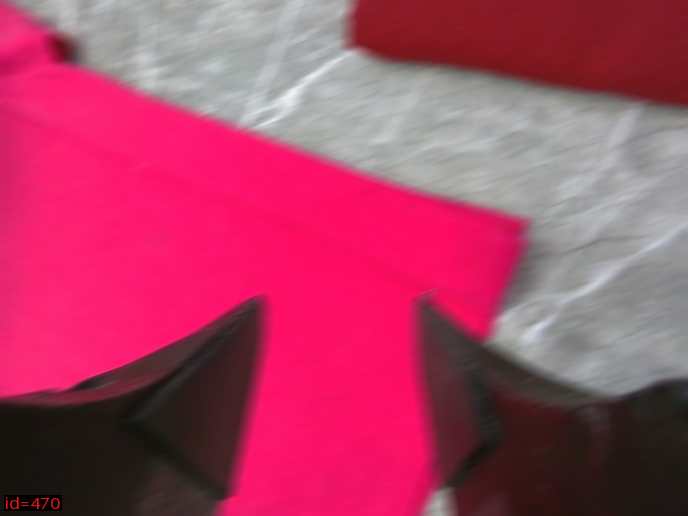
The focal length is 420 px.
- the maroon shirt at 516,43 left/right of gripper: Right
